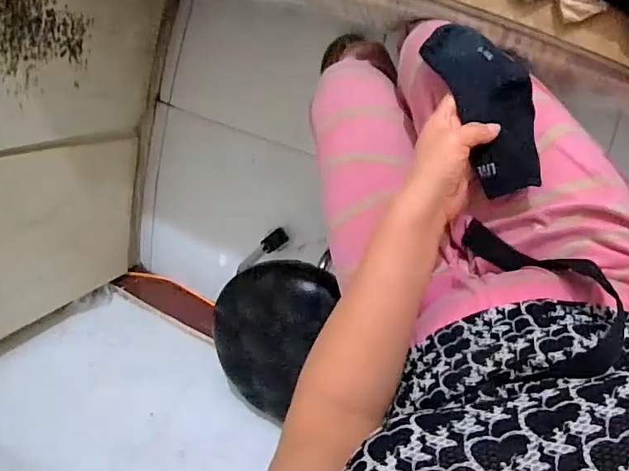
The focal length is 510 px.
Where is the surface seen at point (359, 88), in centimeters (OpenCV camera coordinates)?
(4.8, -16.5, 55.6)

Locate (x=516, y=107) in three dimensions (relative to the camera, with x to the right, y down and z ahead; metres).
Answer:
(0.183, -0.117, 0.425)

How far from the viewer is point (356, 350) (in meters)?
0.39

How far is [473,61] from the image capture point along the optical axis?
44.0cm

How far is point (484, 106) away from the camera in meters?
0.44

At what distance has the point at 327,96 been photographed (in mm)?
571

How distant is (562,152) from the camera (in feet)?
1.41

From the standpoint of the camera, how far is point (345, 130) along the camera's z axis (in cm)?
56.1

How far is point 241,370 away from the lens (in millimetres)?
913

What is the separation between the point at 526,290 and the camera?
0.40 metres

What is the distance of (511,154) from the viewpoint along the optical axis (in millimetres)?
421
